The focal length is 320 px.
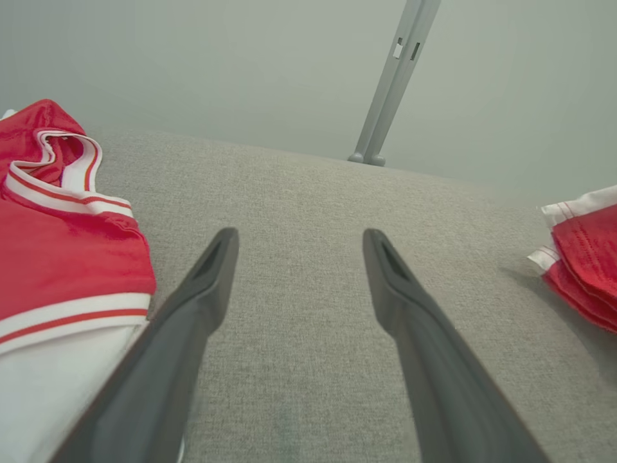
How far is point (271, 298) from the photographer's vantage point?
202 millimetres

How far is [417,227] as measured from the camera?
0.308 meters

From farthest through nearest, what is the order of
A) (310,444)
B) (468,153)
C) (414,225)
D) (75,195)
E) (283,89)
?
1. (468,153)
2. (283,89)
3. (414,225)
4. (75,195)
5. (310,444)

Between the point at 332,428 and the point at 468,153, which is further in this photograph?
the point at 468,153

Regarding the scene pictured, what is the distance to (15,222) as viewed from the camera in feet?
0.555

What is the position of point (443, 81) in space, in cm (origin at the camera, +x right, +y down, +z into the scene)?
(29.1, -32.3, 67.5)

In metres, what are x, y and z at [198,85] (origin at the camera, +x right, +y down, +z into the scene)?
(-0.210, -0.281, 0.582)

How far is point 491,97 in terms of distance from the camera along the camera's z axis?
71.9cm

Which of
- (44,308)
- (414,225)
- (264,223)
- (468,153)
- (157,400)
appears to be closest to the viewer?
(157,400)

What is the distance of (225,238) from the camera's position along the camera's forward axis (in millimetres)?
99

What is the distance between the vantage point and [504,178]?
88.0 centimetres

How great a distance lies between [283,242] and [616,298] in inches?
9.65

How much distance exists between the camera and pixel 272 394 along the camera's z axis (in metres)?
0.160

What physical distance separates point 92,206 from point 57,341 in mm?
84

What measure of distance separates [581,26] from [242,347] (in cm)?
91.1

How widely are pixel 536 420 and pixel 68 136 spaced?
40.1 centimetres

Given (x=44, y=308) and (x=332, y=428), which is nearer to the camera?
(x=44, y=308)

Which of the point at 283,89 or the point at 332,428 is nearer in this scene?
the point at 332,428

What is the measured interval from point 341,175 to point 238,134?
15.13 inches

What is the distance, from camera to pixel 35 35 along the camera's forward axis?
1.507ft

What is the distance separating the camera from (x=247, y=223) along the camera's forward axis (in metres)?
0.250

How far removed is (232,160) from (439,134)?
597 millimetres

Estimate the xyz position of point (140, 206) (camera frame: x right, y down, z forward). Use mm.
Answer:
(-131, -19, 236)
